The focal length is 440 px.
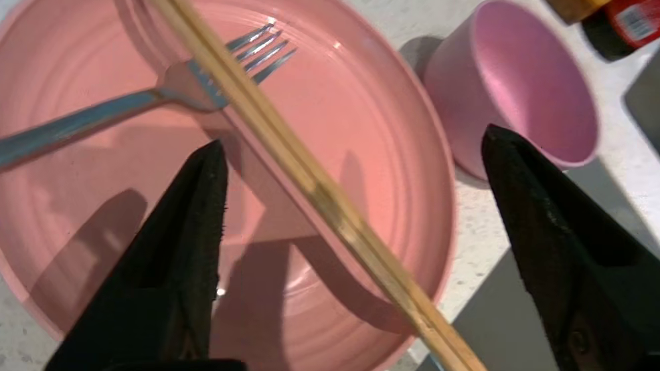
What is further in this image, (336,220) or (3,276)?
(336,220)

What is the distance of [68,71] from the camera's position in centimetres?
18.2

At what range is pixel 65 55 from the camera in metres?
0.18

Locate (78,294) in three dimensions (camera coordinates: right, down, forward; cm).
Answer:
(-9.3, 4.1, 15.8)

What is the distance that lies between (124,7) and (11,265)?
0.411 feet

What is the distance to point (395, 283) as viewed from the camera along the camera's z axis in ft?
0.63

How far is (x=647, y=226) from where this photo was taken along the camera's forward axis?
1.347 ft

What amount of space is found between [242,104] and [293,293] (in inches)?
3.59

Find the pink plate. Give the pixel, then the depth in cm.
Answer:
(100,202), 17.5 cm

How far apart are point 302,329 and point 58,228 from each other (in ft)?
0.36

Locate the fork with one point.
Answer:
(100, 112)

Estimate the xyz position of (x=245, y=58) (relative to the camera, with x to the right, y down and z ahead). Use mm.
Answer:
(-46, -68, 231)

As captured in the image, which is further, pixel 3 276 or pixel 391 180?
pixel 391 180

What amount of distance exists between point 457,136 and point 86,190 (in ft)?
0.69

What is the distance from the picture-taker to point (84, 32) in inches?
7.38

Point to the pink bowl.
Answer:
[521, 85]

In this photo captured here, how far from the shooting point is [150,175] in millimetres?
188

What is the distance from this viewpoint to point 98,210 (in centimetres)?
17.3

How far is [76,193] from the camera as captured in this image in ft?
0.56
